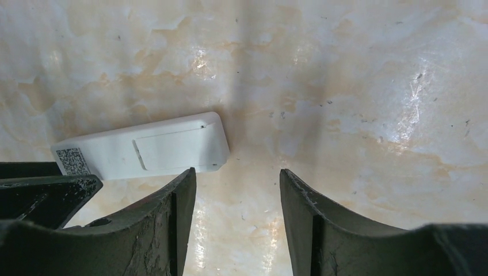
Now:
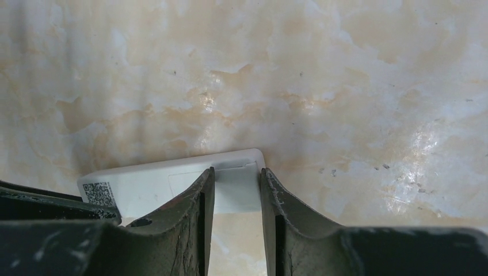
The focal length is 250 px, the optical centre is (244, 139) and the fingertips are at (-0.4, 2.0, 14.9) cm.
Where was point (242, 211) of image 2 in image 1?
[208, 170]
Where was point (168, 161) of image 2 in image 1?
[131, 127]
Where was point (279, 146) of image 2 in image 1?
[229, 96]
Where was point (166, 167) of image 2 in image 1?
[129, 132]
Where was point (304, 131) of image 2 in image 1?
[249, 78]
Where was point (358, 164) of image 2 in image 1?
[304, 103]
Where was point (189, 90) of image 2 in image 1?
[136, 53]
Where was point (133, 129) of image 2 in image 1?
[95, 100]
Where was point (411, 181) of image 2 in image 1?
[354, 112]
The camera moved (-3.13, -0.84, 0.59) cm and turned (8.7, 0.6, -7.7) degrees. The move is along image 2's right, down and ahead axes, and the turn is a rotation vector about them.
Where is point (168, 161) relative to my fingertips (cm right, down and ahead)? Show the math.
Match in image 1: (131, 127)
Lens distortion: small
Without the rotation = (131, 127) rotated by (-8.7, -0.6, 7.7) degrees = (128, 150)
Shift in x = 128 - 168 = -40 px
Pixels from centre = 128 - 244 = -116 px
Depth = (focal length * move right - pixels from centre * move ahead) / shift = (250 * (-3.13) - (-116) * 0.59) / (-40) = (-782.5 - (-68.44)) / (-40) = -714.06 / (-40) = 17.9 cm
Right of the camera = (x - centre x) * depth / focal length = (168 - 244) * 17.9 / 250 = -5.4 cm
Down from the camera = (y - centre y) * depth / focal length = (161 - 139) * 17.9 / 250 = 1.6 cm
From the fingertips = (right, down, depth) - fingertips = (-5.4, 1.6, 17.9) - (-0.4, 2.0, 14.9) = (-5.0, -0.4, 3.0) cm
Between the fingers? no
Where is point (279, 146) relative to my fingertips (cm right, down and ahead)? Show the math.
Match in image 1: (229, 96)
Lens distortion: small
Without the rotation = (229, 96) rotated by (-8.7, -0.6, 7.7) degrees = (230, 132)
Shift in x = 230 - 279 = -49 px
Pixels from centre = 230 - 244 = -14 px
Depth = (focal length * move right - pixels from centre * move ahead) / shift = (250 * (-3.13) - (-14) * 0.59) / (-49) = (-782.5 - (-8.26)) / (-49) = -774.24 / (-49) = 15.8 cm
Right of the camera = (x - centre x) * depth / focal length = (279 - 244) * 15.8 / 250 = 2.2 cm
Down from the camera = (y - centre y) * depth / focal length = (146 - 139) * 15.8 / 250 = 0.4 cm
From the fingertips = (right, down, depth) - fingertips = (2.2, 0.4, 15.8) - (-0.4, 2.0, 14.9) = (2.6, -1.6, 0.9) cm
Between the fingers? no
